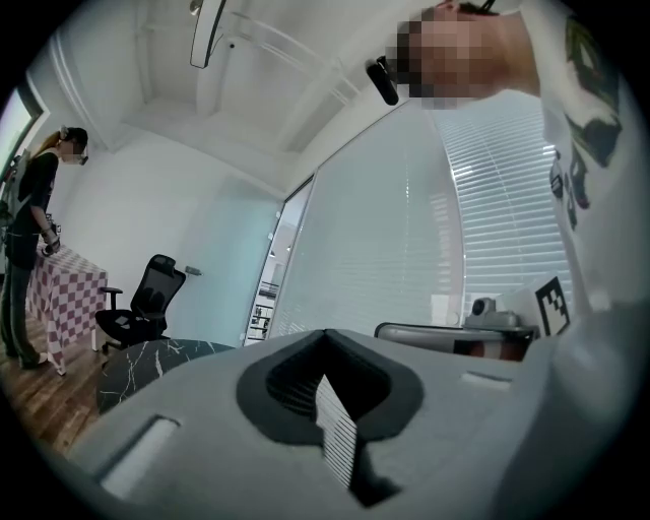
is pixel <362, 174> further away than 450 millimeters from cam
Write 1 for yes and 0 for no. 1
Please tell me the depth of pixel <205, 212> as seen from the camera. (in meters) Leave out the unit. 1.653
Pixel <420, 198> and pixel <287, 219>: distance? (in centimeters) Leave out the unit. 239.2
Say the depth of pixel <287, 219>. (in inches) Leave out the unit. 103.1
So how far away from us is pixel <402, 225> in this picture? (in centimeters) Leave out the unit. 54.1
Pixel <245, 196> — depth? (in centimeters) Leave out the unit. 197.4
